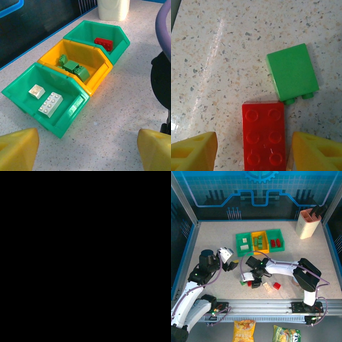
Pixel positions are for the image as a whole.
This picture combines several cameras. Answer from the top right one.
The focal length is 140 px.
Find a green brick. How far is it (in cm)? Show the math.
Location: (291, 73)
Edge pixels: (284, 49), (299, 96)
Size in the image = sqrt((299 - 284)^2 + (96 - 49)^2) = 49 px
True size: about 3.8 cm
Depth = focal length * true size / size in the image = 140 * 3.8 / 49 = 10.9 cm
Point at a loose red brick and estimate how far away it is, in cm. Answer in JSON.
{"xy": [263, 136], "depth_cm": 10.4}
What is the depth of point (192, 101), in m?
0.126
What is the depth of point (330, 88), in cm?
12.1
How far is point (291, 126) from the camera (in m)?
0.122
